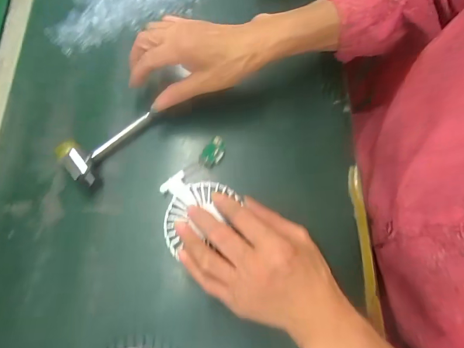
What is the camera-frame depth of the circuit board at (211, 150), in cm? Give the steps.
Edges: (222, 138), (203, 166)
True span parallel to the image plane ≈ 3.8 cm
Span in the image = √((222 − 203)² + (166 − 138)²) = 34 px
Focal length ≈ 330 px
Depth = focal length × true span ÷ span in the image = 330 × 3.8 ÷ 34 = 36.9 cm
